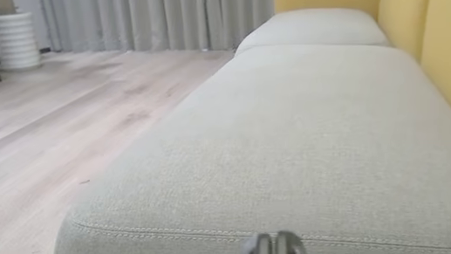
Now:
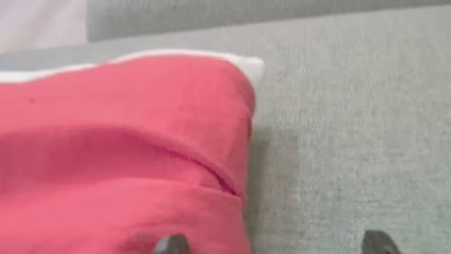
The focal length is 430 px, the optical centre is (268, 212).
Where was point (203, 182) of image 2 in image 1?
out of view
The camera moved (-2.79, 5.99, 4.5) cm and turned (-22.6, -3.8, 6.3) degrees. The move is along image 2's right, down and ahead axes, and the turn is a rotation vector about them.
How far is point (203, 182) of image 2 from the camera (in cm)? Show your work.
In image 1: out of view, so can't triangulate
Depth ~ 12.0 cm
